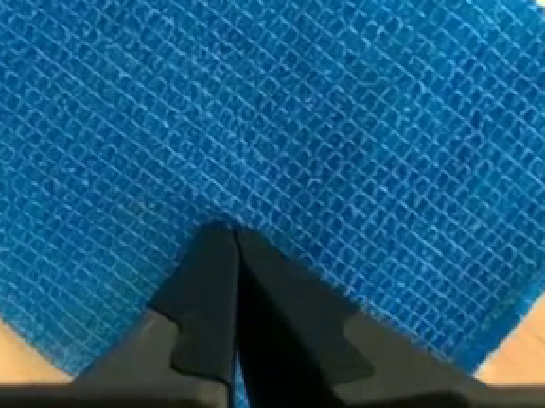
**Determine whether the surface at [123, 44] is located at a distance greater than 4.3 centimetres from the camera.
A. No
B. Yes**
B

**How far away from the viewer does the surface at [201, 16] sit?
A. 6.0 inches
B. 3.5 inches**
B

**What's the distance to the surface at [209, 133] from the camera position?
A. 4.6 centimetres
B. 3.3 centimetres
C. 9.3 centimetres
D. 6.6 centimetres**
C

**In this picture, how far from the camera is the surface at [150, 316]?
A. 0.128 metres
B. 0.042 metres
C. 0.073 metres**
C

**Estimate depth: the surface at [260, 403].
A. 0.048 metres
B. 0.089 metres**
B

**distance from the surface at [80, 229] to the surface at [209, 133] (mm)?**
26 millimetres.

